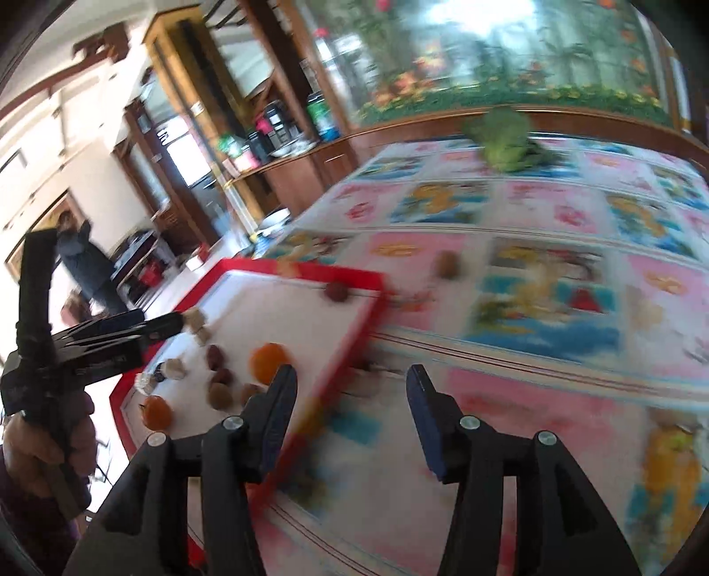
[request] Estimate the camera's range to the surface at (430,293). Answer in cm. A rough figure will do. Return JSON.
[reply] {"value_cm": 22}
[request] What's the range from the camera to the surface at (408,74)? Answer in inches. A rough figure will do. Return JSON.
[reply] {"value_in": 37}
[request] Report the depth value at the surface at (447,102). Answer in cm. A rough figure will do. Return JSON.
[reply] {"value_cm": 96}
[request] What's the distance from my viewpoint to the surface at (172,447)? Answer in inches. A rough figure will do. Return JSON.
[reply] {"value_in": 2}
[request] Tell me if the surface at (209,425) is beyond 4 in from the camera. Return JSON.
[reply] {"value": true}
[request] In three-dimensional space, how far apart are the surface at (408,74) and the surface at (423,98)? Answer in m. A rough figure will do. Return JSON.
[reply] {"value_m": 0.14}
